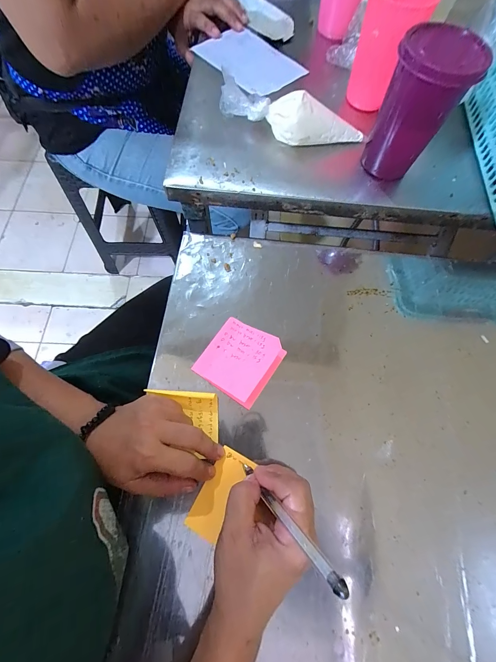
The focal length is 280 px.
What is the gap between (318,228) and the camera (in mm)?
485

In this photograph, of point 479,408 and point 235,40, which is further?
point 235,40

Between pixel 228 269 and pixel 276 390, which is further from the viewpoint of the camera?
pixel 228 269

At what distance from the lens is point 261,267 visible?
0.351 m

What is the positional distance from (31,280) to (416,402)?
4.412 ft

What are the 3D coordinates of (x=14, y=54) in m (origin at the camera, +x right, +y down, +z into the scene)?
(-0.456, -0.539, 0.541)

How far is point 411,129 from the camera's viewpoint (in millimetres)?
295

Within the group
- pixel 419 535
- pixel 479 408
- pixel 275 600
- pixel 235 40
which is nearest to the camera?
pixel 275 600

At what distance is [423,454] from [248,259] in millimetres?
288

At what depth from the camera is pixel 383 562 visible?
24.6 cm

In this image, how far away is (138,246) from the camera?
1.004 m

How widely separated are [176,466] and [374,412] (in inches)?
8.01

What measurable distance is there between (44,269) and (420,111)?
1299 mm

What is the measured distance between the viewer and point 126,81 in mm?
516

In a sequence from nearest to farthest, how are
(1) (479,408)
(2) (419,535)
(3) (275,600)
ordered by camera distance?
1. (3) (275,600)
2. (2) (419,535)
3. (1) (479,408)

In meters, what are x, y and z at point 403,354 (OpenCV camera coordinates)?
(0.176, 0.026, 0.314)

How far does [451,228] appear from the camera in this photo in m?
0.473

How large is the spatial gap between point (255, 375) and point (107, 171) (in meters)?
0.602

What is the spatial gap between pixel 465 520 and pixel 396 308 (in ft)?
0.711

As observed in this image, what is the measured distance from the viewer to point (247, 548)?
0.197m

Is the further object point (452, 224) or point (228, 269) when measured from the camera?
point (452, 224)

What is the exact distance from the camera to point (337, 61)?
1.361 ft

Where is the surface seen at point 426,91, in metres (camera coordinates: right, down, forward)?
(0.169, -0.226, 0.263)
